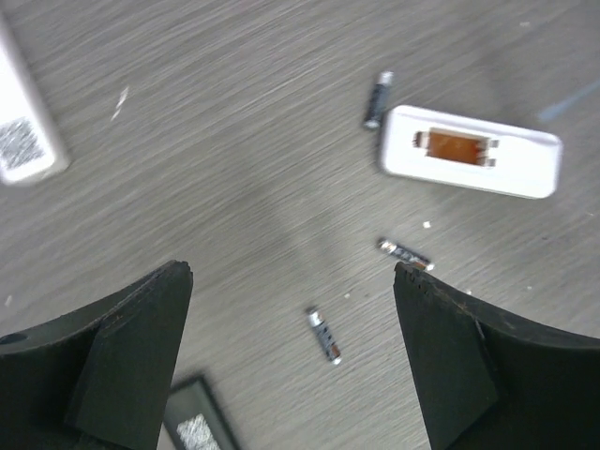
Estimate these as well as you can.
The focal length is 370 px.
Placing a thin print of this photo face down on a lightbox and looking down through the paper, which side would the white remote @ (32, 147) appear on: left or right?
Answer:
right
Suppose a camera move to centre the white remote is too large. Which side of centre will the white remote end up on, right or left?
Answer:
right
